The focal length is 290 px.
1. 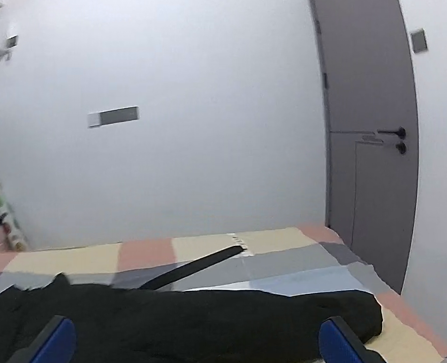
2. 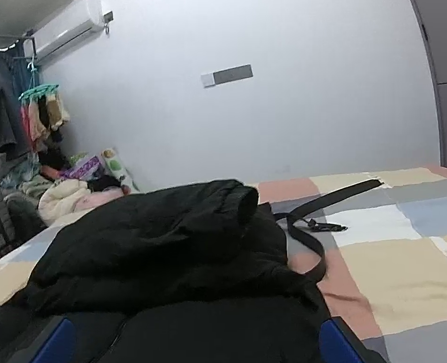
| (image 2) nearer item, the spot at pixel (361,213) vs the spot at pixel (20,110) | spot at pixel (361,213) |
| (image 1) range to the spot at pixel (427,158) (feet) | 3 |
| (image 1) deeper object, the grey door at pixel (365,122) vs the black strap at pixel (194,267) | grey door |
